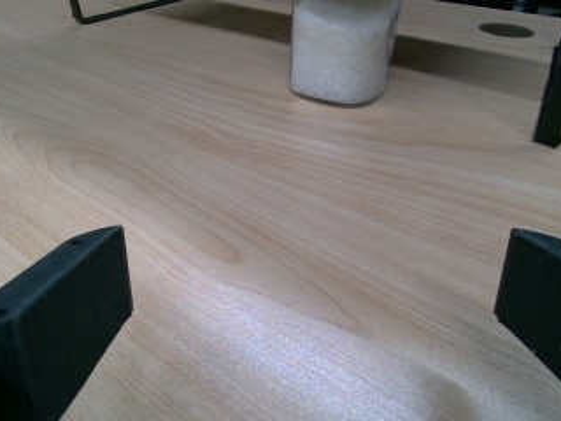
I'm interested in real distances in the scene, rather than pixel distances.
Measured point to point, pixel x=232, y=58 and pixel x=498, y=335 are 36.4 cm apart.
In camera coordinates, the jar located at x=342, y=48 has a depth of 30.6 cm.
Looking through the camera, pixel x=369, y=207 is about 22.4 cm away.
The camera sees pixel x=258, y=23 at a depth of 52.6 cm.
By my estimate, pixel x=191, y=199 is 22.7 cm from the camera.
